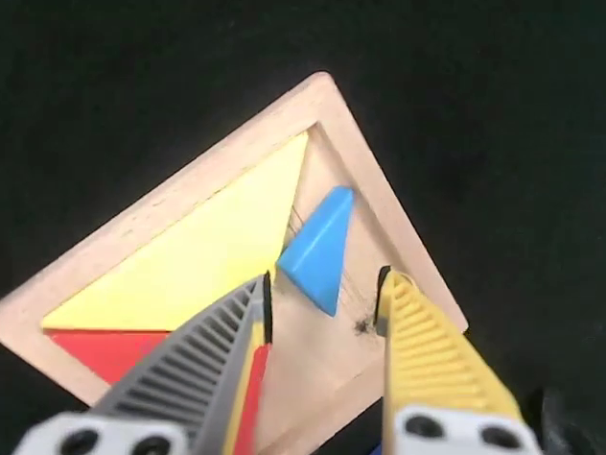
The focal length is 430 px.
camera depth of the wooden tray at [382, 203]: 0.159 m
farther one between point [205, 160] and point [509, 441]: point [205, 160]
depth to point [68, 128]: 0.121 m
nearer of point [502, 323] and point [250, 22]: point [250, 22]
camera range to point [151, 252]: 0.138 m
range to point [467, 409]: 0.080 m
